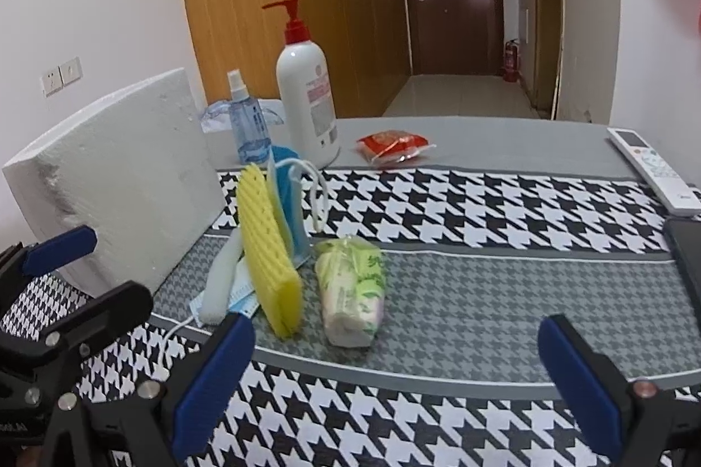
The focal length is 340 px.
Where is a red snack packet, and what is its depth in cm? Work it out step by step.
Pixel: (384, 148)
Opposite edges: (363, 155), (423, 137)
Apparent span = √((423 − 363)² + (155 − 137)²) = 63 px
True span ≈ 7.1 cm
Depth = focal length × true span / apparent span = 340 × 7.1 / 63 = 38.3 cm
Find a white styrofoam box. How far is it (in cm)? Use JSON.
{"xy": [126, 168], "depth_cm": 20.8}
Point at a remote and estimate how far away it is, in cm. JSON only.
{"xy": [669, 186], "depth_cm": 27.1}
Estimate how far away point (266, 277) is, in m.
0.178
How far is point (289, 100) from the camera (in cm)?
33.5
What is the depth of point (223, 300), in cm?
22.3
